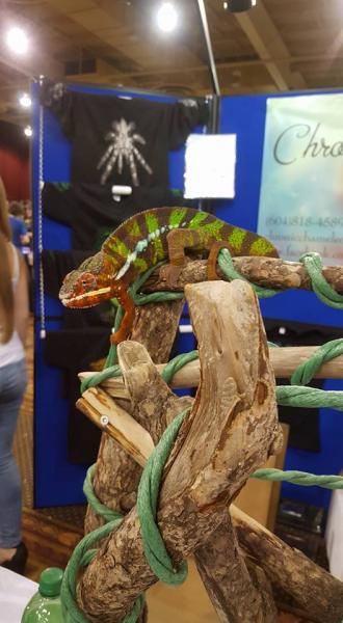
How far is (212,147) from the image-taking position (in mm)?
1839

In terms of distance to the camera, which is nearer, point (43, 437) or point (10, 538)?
point (10, 538)

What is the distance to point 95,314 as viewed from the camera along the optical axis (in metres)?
1.94

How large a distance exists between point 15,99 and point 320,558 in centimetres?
386

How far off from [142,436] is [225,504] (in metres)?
0.16

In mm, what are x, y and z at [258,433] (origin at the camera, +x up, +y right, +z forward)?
(-90, 64, 348)

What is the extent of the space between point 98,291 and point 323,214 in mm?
1300

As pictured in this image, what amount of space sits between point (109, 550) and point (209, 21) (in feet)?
7.64

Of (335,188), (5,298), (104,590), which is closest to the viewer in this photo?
(104,590)

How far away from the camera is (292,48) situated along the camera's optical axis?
111 inches

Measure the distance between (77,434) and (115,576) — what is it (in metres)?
1.69

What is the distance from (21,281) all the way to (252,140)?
42.4 inches

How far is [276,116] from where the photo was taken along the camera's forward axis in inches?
73.2

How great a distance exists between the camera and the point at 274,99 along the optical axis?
1.85m

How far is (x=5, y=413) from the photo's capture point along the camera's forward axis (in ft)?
5.48

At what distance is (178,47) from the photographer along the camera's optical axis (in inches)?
120

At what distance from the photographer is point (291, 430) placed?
6.58ft

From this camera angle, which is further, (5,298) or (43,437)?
(43,437)

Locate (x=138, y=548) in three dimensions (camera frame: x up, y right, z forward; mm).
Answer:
(-204, -28, 404)

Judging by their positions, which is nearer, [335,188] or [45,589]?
[45,589]

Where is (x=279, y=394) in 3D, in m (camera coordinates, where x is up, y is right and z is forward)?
(-0.08, 0.10, 0.43)

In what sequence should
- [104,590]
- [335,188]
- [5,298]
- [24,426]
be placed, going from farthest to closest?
[24,426] > [335,188] > [5,298] > [104,590]

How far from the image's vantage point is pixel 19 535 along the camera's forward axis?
173cm
